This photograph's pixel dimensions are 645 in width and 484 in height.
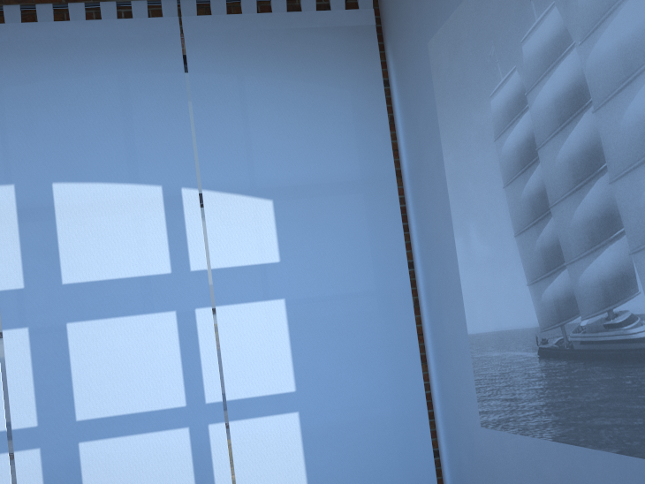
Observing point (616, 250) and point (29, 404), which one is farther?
point (29, 404)

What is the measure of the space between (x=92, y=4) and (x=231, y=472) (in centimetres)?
335

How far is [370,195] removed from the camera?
5458mm

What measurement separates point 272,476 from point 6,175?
2583mm

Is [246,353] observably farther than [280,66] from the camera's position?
No

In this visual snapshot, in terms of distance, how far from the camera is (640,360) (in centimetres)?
305

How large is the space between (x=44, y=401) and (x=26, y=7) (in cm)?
256

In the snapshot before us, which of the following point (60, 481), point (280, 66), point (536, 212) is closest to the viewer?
point (536, 212)

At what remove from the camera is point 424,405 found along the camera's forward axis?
5.30 m

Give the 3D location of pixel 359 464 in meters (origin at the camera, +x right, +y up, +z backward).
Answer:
(0.25, -1.48, -5.15)

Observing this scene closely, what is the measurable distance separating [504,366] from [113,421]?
2.45 metres

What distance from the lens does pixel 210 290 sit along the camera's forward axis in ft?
18.6

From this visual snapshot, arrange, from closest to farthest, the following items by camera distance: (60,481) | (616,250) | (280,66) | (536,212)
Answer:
(616,250)
(536,212)
(60,481)
(280,66)

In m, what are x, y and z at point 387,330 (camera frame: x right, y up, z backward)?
(0.44, -0.61, -5.33)

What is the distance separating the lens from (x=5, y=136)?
5016 millimetres

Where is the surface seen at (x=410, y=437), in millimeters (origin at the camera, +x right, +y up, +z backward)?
(596, -1326, -5252)

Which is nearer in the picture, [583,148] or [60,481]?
[583,148]

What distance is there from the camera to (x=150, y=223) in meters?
5.12

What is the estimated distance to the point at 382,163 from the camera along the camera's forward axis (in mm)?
5513

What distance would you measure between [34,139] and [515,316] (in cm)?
320

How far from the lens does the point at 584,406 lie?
3471mm

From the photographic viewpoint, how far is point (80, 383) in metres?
4.87

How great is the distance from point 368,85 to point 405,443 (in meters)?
2.50
